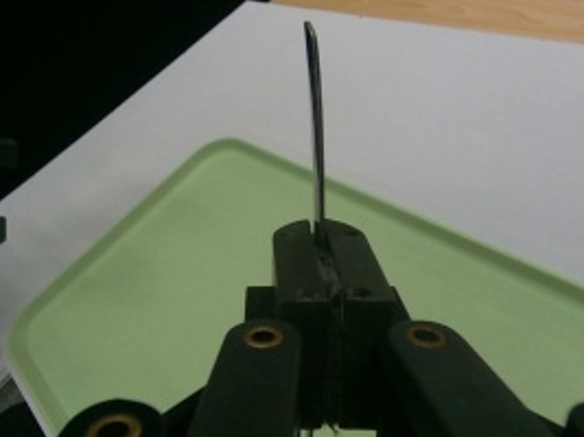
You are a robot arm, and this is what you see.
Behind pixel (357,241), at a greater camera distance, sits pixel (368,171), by 11.0 inches.
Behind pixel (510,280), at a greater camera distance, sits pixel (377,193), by 3.2 inches.
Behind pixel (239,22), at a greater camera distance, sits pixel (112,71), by 16.8 inches.
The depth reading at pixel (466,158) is 14.4 inches.
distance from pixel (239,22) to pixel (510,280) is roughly 19.2 inches
